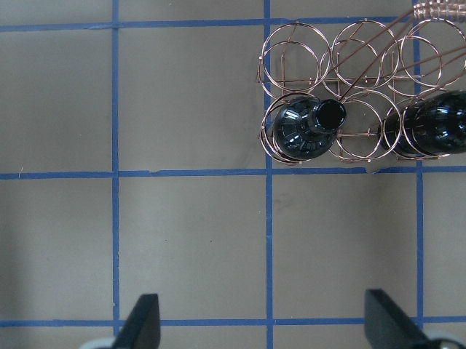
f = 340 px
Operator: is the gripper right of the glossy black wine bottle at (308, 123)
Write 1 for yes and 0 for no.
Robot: 0
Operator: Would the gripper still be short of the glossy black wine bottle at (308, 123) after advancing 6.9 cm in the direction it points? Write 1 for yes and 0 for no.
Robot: 1
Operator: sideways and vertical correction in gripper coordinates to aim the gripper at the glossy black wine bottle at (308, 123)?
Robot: 5.4 cm right, 9.1 cm up
